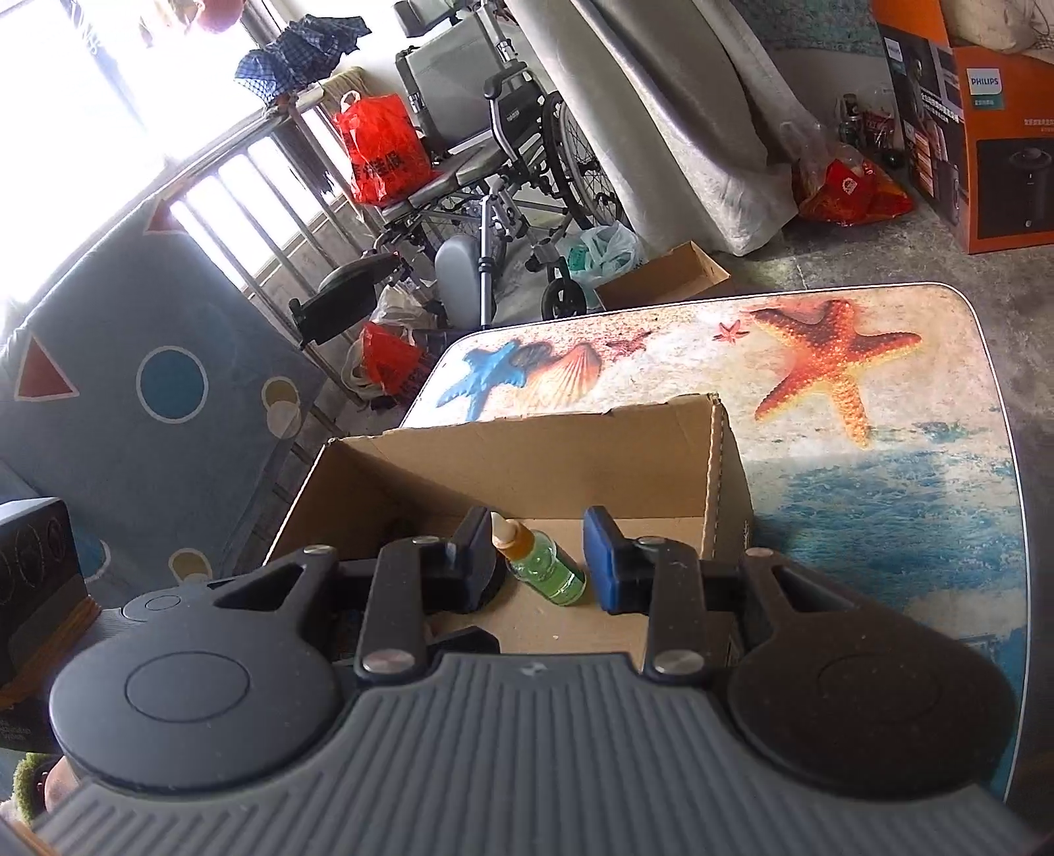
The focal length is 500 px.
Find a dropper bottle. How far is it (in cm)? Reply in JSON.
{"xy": [543, 560], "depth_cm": 29.7}
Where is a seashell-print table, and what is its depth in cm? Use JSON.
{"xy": [856, 461], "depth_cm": 29.6}
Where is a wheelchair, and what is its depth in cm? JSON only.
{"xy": [500, 152], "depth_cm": 118.8}
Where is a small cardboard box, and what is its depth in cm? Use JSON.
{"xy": [665, 274], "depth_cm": 126.8}
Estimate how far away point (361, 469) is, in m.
0.423
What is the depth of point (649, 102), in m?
0.950
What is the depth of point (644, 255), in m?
1.275
